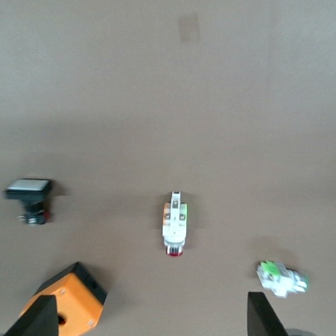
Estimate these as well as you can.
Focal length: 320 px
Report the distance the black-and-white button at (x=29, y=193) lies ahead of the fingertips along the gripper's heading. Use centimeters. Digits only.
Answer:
24.3
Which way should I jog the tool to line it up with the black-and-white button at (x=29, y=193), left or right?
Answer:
left
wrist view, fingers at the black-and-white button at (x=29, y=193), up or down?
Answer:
up
